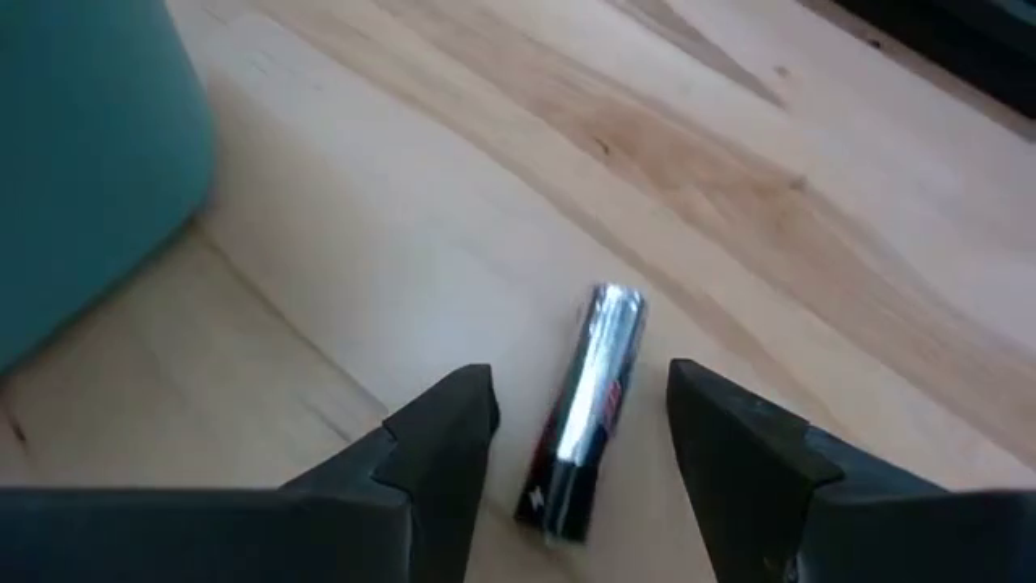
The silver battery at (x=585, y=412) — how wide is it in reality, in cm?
1.3 centimeters
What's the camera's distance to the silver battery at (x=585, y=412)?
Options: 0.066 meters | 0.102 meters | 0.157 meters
0.102 meters
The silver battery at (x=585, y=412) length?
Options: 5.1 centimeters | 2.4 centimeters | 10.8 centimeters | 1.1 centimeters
5.1 centimeters
